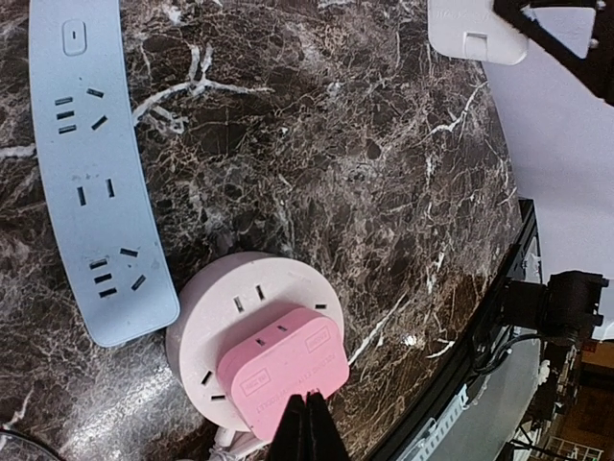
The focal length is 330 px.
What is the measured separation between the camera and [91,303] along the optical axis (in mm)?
116

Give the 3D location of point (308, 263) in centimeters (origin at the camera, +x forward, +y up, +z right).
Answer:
(21.2, -2.1, 0.6)

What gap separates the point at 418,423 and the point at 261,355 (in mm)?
274

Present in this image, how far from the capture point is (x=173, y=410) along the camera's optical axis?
162mm

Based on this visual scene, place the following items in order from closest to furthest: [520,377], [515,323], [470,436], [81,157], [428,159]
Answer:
[81,157] < [428,159] < [515,323] < [470,436] < [520,377]

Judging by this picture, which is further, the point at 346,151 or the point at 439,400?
the point at 439,400

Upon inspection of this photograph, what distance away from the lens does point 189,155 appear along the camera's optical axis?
16.5 cm

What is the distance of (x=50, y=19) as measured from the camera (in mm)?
94

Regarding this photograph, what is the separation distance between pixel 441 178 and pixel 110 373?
31.2 centimetres

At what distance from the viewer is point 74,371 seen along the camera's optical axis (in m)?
0.132

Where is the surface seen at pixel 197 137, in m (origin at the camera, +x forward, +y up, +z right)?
(0.167, 0.050, -0.055)

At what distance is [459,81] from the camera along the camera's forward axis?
32.5cm

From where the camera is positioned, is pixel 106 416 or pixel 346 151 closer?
pixel 106 416

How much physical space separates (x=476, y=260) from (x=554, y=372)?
338.5 cm

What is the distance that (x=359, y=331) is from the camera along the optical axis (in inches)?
9.52

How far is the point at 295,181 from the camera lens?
204 mm

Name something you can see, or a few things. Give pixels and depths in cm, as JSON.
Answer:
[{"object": "pale round socket", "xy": [216, 317], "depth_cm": 14.7}, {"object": "light blue power strip", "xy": [95, 182], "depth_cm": 11.6}, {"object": "pink square adapter", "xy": [283, 370], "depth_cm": 14.7}]

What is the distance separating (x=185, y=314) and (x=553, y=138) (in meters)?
0.564
